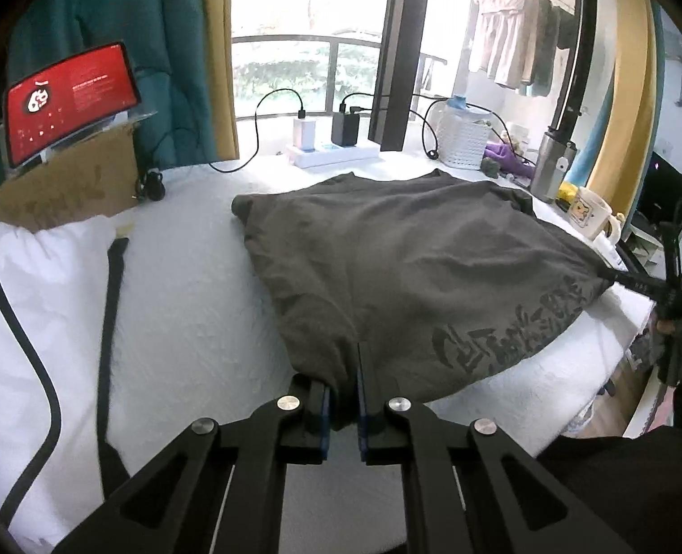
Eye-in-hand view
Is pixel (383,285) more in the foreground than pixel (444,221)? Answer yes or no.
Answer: Yes.
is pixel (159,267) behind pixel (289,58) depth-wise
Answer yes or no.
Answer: No.
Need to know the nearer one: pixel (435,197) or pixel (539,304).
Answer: Pixel (539,304).
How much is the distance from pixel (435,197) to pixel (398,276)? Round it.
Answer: 8 inches.
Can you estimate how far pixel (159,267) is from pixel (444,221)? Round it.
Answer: 13 inches.
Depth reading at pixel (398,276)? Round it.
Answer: 9 inches.
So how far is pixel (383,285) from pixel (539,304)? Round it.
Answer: 7 inches.
